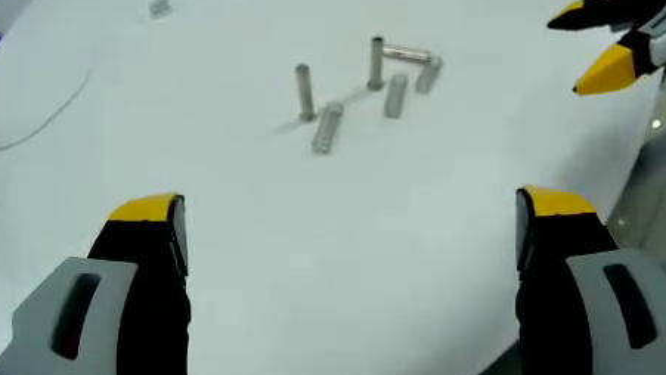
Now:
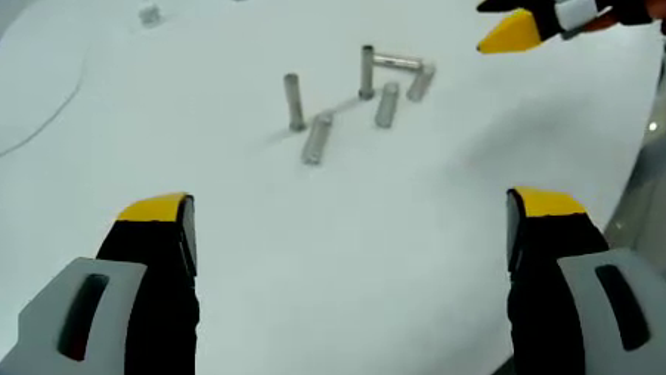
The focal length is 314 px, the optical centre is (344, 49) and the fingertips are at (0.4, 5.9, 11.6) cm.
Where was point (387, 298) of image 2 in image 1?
[393, 288]
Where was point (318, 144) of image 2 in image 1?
[328, 133]
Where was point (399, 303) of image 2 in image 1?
[405, 293]
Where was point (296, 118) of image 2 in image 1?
[306, 109]
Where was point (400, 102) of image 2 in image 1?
[408, 93]
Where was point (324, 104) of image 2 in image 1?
[332, 94]
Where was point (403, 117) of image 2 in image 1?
[411, 108]
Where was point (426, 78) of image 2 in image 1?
[433, 70]
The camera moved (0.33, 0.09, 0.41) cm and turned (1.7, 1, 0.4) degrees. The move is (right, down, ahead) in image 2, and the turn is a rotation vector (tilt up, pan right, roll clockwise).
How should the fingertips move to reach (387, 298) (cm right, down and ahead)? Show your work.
Match in image 1: (393, 288)
Lens distortion: too large to triangulate
Depth by eye ≈ 15.0 cm
Right of the camera ≈ 2.7 cm
Down from the camera ≈ 15.8 cm
From the fingertips = (right, down, depth) − fingertips = (2.7, 15.8, 15.0) − (0.4, 5.9, 11.6) = (2.3, 9.9, 3.4) cm
Between the fingers? no
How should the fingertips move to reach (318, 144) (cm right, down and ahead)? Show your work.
Match in image 1: (328, 133)
Lens distortion: small
Corrected for the turn = (328, 133) rotated by (-1.7, -1, -0.4) degrees = (323, 143)
Shift in x = 323 − 318 = 5 px, too small to triangulate
Depth by eye ≈ 26.5 cm
Right of the camera ≈ -2.3 cm
Down from the camera ≈ 8.3 cm
From the fingertips = (right, down, depth) − fingertips = (-2.3, 8.3, 26.5) − (0.4, 5.9, 11.6) = (-2.7, 2.4, 14.9) cm
Between the fingers? no
